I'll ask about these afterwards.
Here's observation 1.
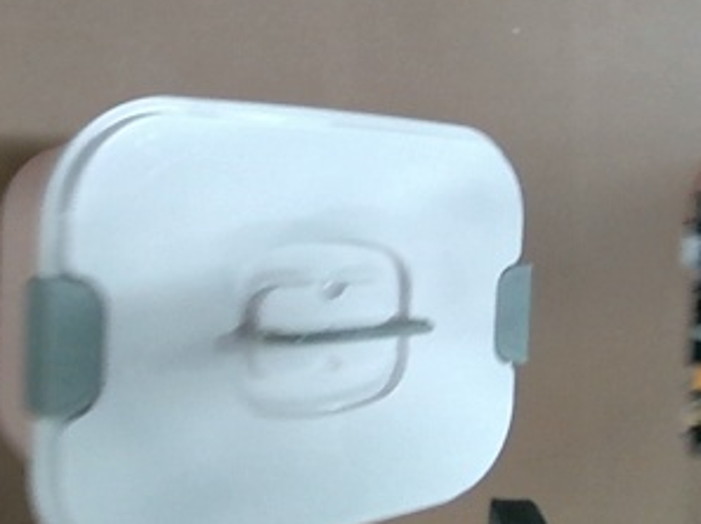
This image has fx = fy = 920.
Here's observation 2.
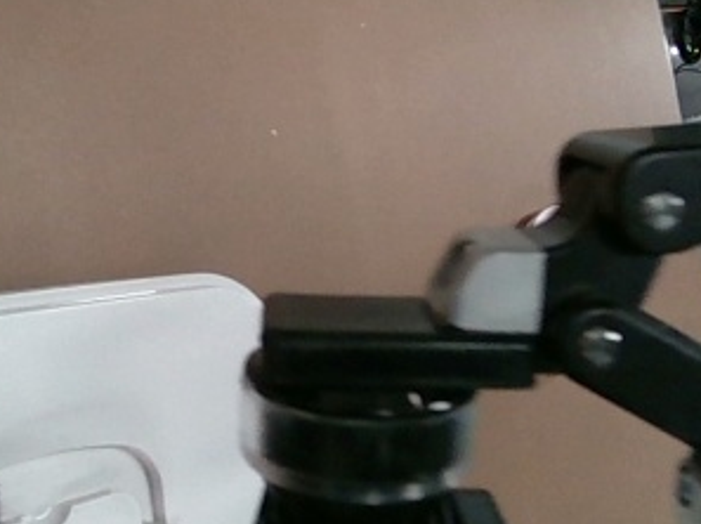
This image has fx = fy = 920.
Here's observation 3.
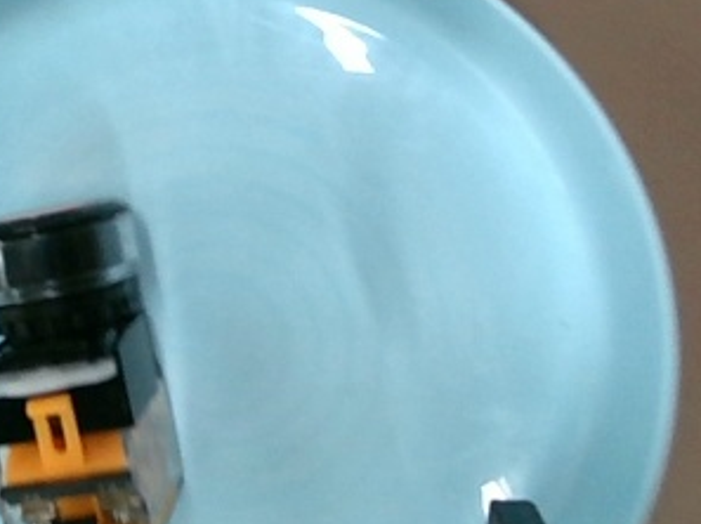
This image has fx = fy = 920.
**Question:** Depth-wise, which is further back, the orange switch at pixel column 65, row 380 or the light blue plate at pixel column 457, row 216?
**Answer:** light blue plate

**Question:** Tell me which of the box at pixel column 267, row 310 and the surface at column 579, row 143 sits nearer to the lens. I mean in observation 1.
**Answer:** box at pixel column 267, row 310

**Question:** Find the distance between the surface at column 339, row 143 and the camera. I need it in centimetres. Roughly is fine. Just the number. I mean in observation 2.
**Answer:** 79

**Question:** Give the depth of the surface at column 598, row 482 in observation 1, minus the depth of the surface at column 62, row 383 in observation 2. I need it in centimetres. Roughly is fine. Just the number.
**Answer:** 55

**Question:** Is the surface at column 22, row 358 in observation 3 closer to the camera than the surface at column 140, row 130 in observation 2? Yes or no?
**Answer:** yes

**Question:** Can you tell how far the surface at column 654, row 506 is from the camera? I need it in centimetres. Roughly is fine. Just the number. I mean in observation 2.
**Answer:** 118

